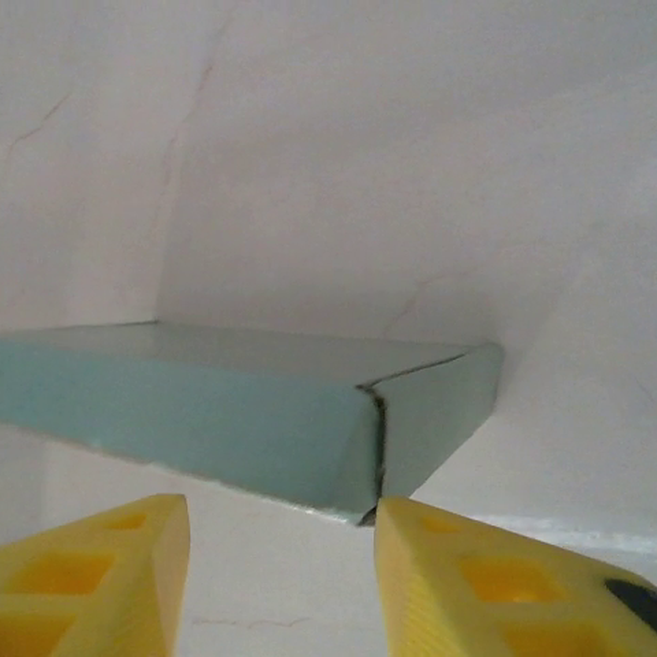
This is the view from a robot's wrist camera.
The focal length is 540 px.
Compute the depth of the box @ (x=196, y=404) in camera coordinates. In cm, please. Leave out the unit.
13.7
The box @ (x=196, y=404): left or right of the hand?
left
